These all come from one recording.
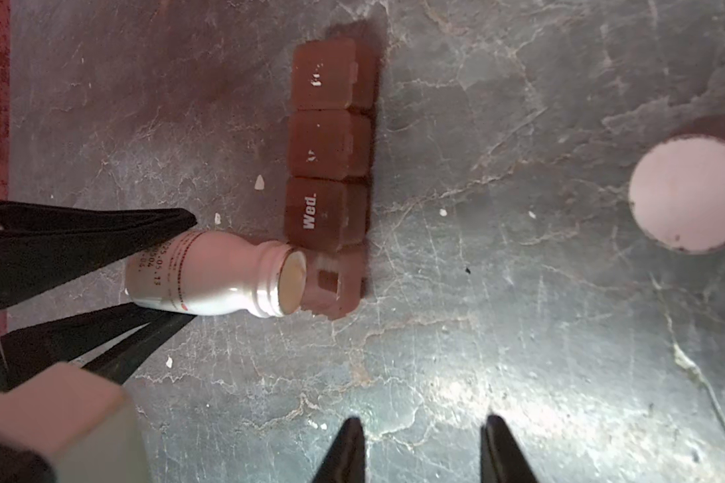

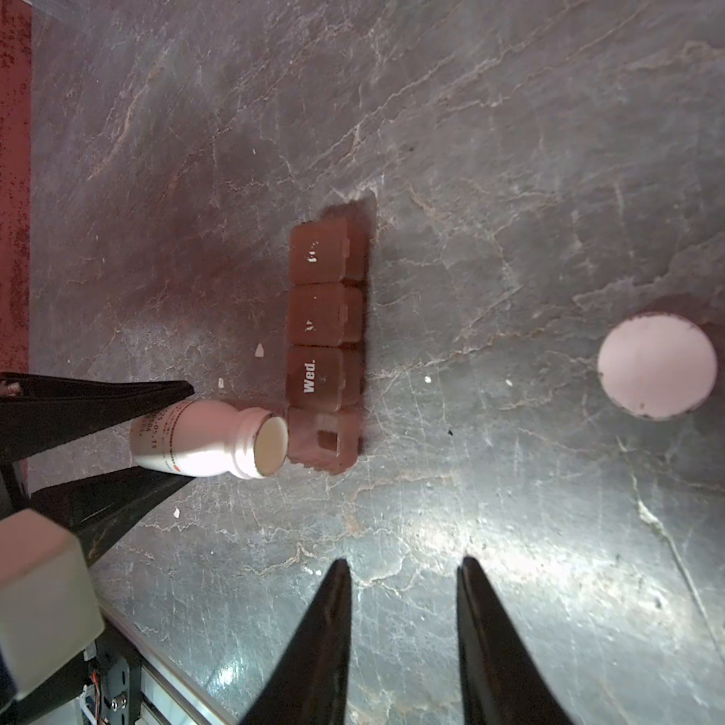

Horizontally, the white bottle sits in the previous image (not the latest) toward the left.
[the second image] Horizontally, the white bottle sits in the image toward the left.
